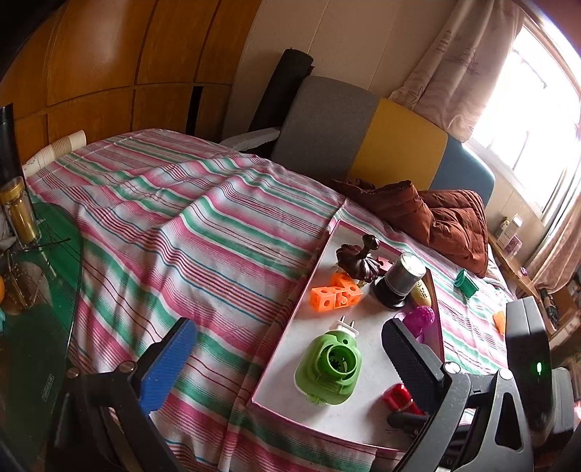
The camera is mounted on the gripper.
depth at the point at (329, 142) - 92 cm
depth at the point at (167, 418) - 12 cm
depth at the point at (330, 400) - 15 cm
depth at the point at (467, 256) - 46 cm
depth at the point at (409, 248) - 42 cm
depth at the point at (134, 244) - 23 cm
